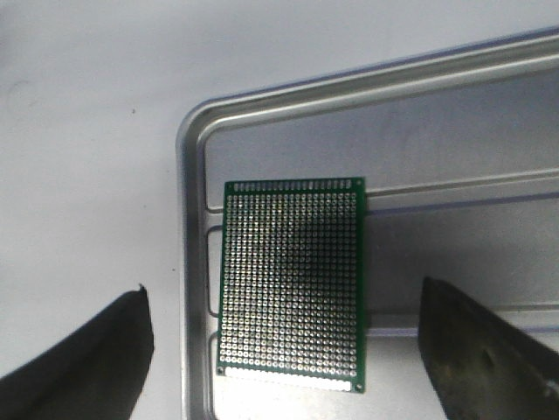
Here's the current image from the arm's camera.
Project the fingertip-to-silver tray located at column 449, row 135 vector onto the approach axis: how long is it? 6.7 cm
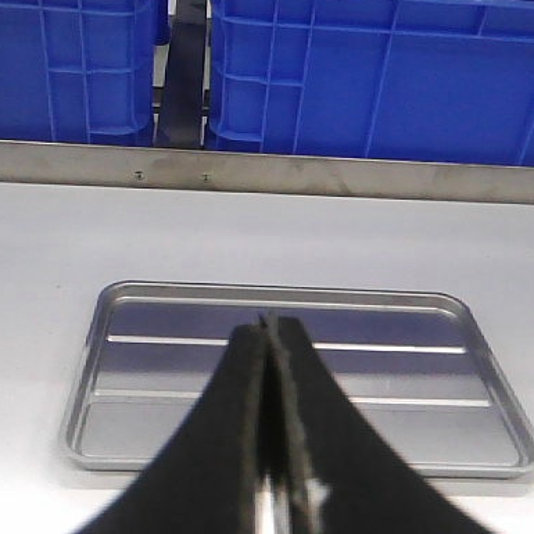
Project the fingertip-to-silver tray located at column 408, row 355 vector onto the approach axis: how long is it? 25.3 cm
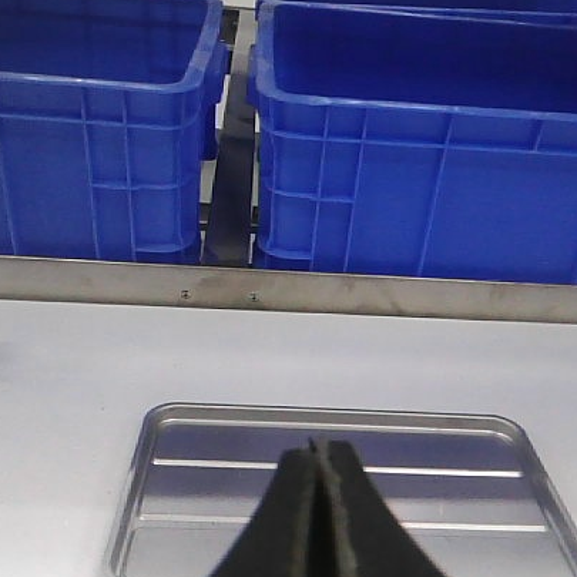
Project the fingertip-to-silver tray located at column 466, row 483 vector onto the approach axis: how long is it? 24.9 cm
